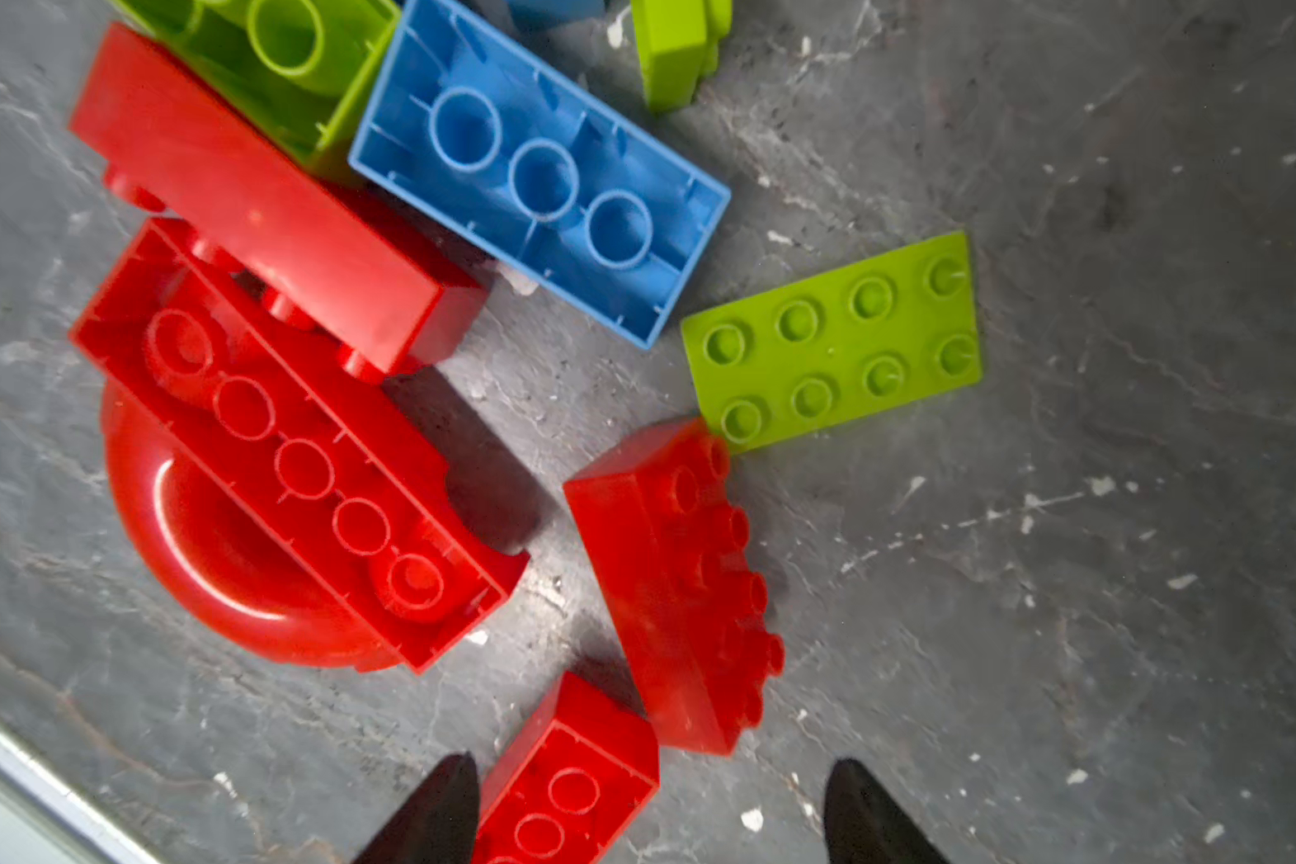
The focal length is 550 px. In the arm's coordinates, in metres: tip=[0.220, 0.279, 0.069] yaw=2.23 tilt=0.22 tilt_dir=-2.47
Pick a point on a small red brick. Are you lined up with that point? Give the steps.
Small red brick: pixel (560, 807)
Where the gripper would land: (650, 675)
Offset right in the picture ≈ -0.023 m
Offset up in the picture ≈ -0.041 m
Picture right, in the arm's axes = (cos(yaw), sin(yaw)) = (cos(2.23), sin(2.23)) = (-0.612, 0.790)
Picture up, in the arm's axes = (-sin(yaw), cos(yaw)) = (-0.790, -0.612)
Move = offset right * picture right + offset up * picture up = -0.023 * (-0.612, 0.790) + (-0.041) * (-0.790, -0.612) = (0.046, 0.007) m
Target = tip + move = (0.220, 0.279) + (0.046, 0.007) = (0.266, 0.286) m
Length of the move = sqrt(0.046^2 + 0.007^2) = 0.047 m
Lined up (within 0.02 m)? 0.047 >= 0.02, so no
